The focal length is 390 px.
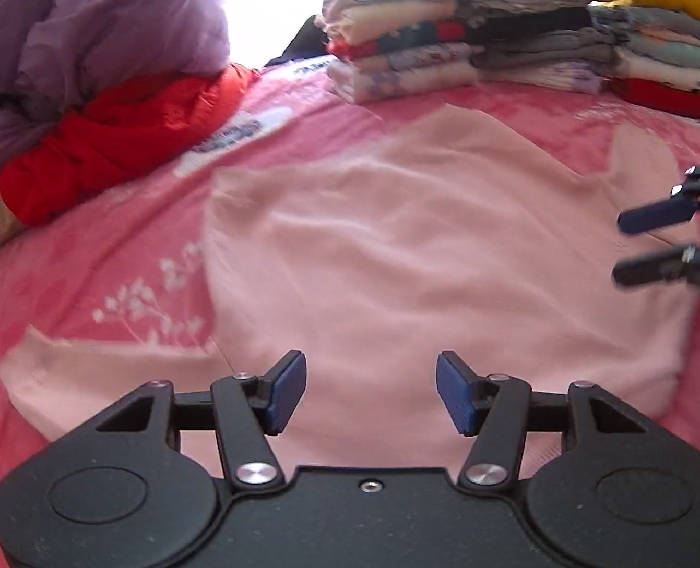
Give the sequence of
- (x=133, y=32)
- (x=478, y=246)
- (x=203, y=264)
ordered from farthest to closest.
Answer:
(x=133, y=32), (x=203, y=264), (x=478, y=246)

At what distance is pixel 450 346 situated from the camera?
21.1 cm

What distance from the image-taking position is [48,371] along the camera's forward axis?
227mm

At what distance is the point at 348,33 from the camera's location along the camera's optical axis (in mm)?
443

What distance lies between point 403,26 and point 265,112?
0.271m

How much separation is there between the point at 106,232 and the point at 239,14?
185.3cm

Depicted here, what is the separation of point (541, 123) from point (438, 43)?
0.211 metres

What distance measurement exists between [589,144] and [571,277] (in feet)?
0.739

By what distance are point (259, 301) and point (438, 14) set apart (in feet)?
1.581

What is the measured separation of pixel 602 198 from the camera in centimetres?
28.0

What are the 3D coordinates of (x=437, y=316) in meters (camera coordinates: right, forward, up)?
(0.052, 0.229, -0.020)

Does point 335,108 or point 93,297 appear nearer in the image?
point 93,297

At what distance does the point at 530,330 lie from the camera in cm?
20.9

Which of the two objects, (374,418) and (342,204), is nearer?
(374,418)

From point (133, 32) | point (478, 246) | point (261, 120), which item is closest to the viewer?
point (478, 246)

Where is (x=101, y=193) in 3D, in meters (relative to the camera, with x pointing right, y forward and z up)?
(-0.364, 0.473, 0.128)

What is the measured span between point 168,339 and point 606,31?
703 mm

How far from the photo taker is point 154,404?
7.9 cm

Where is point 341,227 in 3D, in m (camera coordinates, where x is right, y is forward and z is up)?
(-0.007, 0.305, 0.044)

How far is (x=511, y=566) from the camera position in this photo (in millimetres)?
38

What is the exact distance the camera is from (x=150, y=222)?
369 mm

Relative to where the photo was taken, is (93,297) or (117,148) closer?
(93,297)

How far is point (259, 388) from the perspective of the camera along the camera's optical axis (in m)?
0.103
